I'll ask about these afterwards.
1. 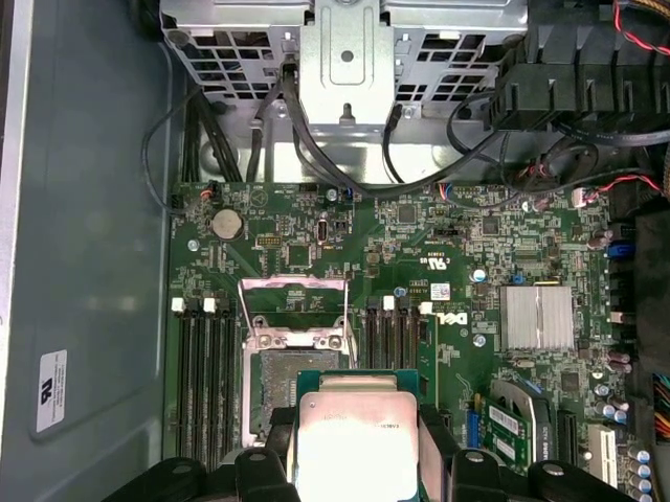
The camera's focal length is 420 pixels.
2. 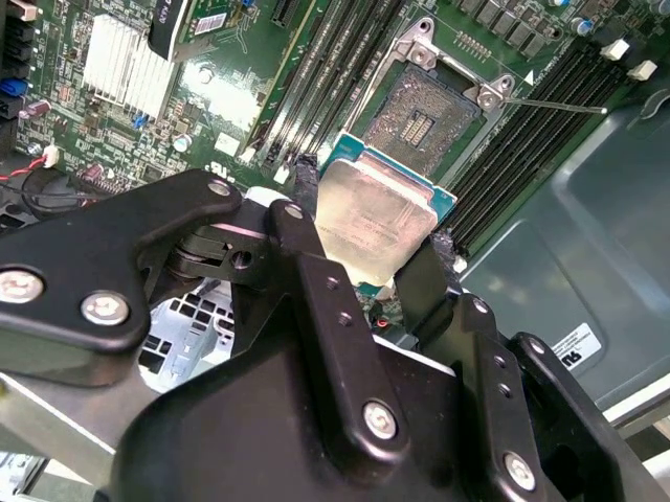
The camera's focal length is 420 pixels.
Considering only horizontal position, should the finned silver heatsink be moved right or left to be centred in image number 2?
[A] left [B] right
B
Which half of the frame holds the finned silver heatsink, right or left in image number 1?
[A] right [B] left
A
